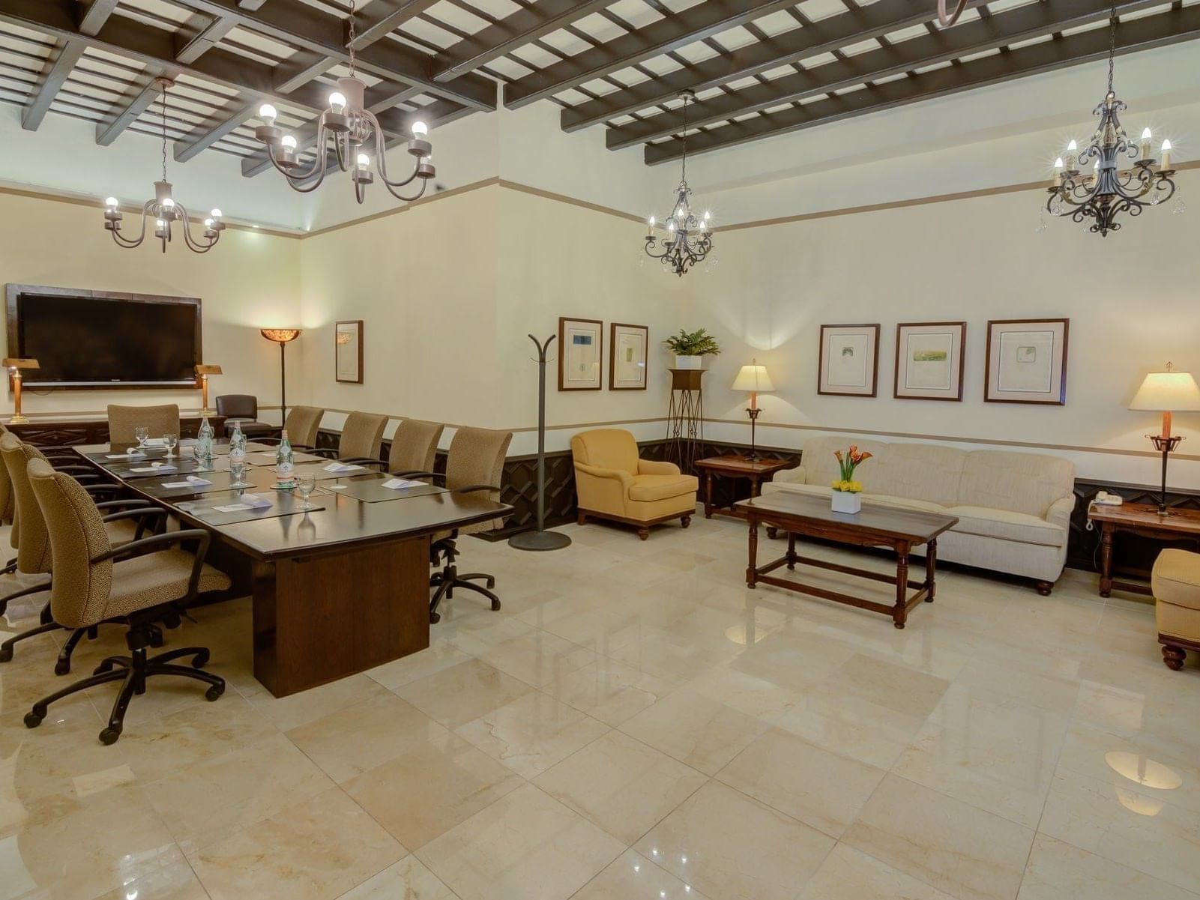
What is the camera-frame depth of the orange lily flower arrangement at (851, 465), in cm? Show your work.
Opposite edges: (852, 444), (852, 493)
Real size parallel to the image plane ≈ 31.8 cm
Size in the image = 493 − 444 = 49 px
Focal length ≈ 670 px
Depth = focal length × real size / size in the image = 670 × 31.8 / 49 = 434.8 cm
